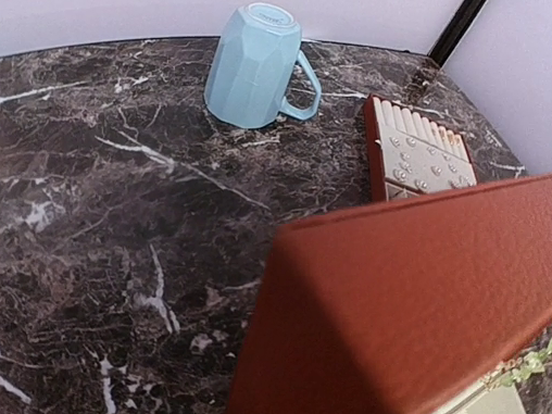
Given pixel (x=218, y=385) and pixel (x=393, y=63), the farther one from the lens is pixel (x=393, y=63).
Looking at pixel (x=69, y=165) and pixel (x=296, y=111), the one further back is pixel (x=296, y=111).
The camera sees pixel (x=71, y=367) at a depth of 7.8 in.
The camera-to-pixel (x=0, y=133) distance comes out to 11.0 in.
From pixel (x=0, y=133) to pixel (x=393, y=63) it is 23.3 in.
